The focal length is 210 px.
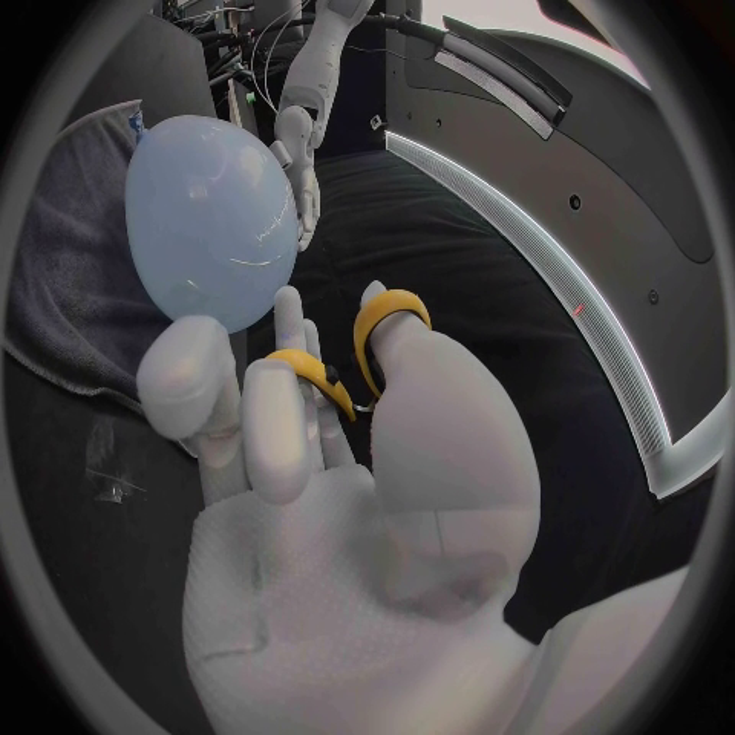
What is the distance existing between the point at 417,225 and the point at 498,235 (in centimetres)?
60.5

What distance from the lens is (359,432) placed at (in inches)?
23.66

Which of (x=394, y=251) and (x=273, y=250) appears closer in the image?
(x=273, y=250)

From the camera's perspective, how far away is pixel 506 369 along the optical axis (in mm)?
718

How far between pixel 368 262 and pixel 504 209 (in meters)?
1.03

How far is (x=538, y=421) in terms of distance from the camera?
61.4 cm

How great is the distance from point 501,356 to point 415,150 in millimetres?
1840

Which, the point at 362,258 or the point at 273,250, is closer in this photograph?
the point at 273,250

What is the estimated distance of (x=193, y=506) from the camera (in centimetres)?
15.7

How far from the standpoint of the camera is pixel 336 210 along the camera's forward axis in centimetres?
126.2

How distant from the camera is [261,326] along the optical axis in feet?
2.80

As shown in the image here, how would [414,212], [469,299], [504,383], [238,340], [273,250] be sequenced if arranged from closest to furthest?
[273,250], [238,340], [504,383], [469,299], [414,212]

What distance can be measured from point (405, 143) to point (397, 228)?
1317 mm

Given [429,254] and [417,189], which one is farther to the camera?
[417,189]

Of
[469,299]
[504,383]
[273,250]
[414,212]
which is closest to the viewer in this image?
[273,250]

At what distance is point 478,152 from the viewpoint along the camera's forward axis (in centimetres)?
103.2

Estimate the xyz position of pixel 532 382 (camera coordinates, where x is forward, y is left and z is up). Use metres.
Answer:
(0.690, -0.710, -0.055)

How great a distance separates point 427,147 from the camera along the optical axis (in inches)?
55.88

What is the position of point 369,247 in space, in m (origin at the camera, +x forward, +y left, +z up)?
(1.054, -0.041, 0.517)

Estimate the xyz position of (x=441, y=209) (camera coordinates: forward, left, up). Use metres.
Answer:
(1.243, -0.564, 0.893)

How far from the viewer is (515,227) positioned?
3.381 ft

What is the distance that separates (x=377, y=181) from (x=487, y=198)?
0.88 meters

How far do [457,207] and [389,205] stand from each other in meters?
0.52
